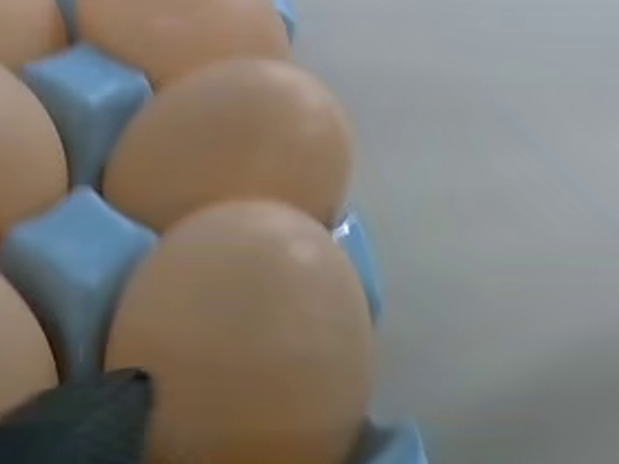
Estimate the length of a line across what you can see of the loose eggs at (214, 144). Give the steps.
Actual span ~ 4.0 cm
Edge pixels: (114, 148), (349, 139)
Span in pixels = sqrt((349 - 114)**2 + (148 - 139)**2) = 235 px
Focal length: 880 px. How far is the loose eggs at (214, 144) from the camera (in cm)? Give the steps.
Depth = focal length * actual span / span in pixels = 880 * 4.0 / 235 = 15.0 cm
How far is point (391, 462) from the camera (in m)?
0.121
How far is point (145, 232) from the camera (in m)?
0.132
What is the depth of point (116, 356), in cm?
11.8
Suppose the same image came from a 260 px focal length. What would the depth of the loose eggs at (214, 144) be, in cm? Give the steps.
Depth = focal length * actual span / span in pixels = 260 * 4.0 / 235 = 4.4 cm
